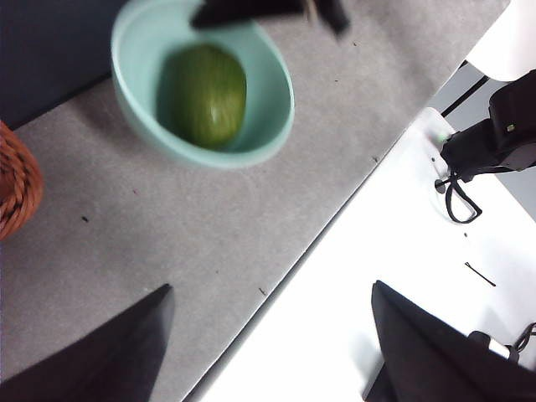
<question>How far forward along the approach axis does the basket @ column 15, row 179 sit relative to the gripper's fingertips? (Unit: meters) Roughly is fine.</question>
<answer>Approx. 0.12 m.</answer>
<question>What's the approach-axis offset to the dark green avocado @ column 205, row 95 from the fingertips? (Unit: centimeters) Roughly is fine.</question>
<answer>Approx. 18 cm.</answer>
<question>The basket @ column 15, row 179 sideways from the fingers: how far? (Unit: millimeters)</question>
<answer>Left: 158 mm.</answer>
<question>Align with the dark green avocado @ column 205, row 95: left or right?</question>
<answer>Left.</answer>
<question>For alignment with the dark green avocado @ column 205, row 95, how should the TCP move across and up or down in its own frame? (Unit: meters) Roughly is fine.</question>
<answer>Left: 0.05 m, then up: 0.05 m.</answer>
